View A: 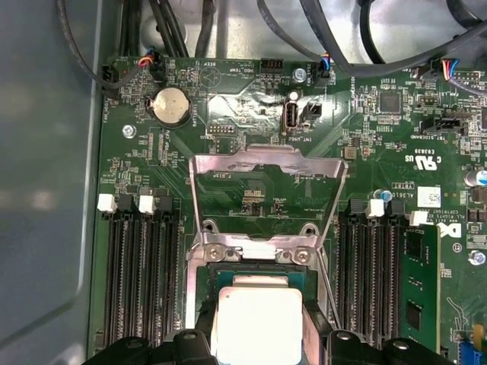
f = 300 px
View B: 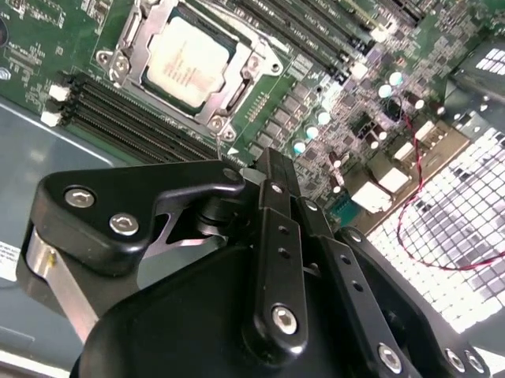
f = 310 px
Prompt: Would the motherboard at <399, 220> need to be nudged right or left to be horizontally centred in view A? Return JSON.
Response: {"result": "left"}

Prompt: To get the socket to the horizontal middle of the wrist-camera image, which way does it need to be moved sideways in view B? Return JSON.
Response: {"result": "right"}

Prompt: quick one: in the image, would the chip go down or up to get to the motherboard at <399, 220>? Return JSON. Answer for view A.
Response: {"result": "down"}

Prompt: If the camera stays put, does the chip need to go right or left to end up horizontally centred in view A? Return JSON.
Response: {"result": "left"}

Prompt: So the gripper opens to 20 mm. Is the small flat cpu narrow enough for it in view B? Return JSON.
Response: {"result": false}

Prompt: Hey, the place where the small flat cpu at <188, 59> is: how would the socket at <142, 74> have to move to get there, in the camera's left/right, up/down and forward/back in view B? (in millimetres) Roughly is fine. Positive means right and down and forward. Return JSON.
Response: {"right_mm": 30, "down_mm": -7, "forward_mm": -6}

